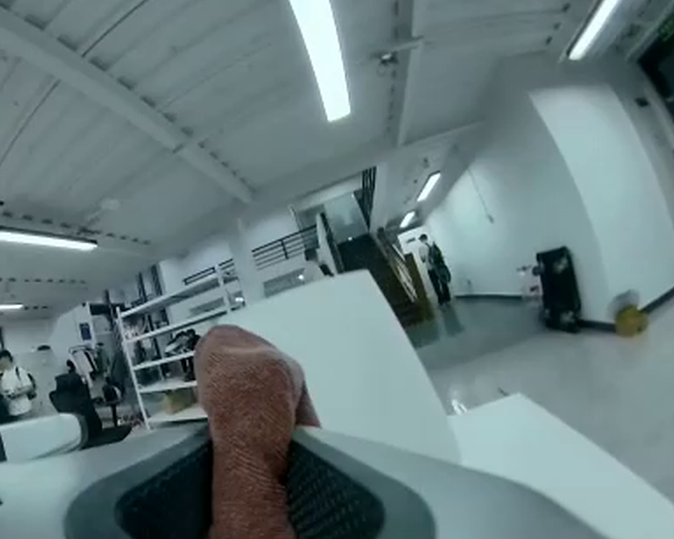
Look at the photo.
**Question:** Range to the point at (234, 199)?
**Answer:** 3.47 m

**Question:** Range to the point at (136, 423)?
**Answer:** 2.94 m

**Question:** Range to the point at (342, 66)?
**Answer:** 1.53 m

**Question:** Range to the point at (241, 201)?
**Answer:** 3.46 m

**Question:** Range to the point at (173, 51)?
**Answer:** 1.25 m

